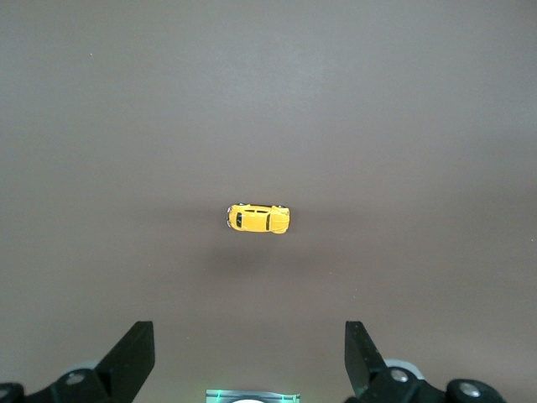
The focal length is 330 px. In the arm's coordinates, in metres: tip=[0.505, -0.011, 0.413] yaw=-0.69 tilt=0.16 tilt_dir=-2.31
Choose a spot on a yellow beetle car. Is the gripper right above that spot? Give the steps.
Yellow beetle car: pixel (245, 217)
Going straight down, the gripper lands at: (266, 181)
Gap right in the image ≈ -0.037 m
Gap up in the image ≈ -0.055 m
Image right, in the arm's axes = (cos(yaw), sin(yaw)) = (cos(-0.69), sin(-0.69)) = (0.771, -0.637)
Image up, in the arm's axes = (-sin(yaw), cos(yaw)) = (0.637, 0.771)
Move = gap right × image right + gap up × image up = -0.037 × (0.771, -0.637) + (-0.055) × (0.637, 0.771) = (-0.064, -0.019) m
Goal = tip + move = (0.505, -0.011) + (-0.064, -0.019) = (0.441, -0.030) m
Length of the move = √((-0.064)² + (-0.019)²) = 0.067 m
Lined up (within 0.02 m)? 0.067 ≥ 0.02, so no
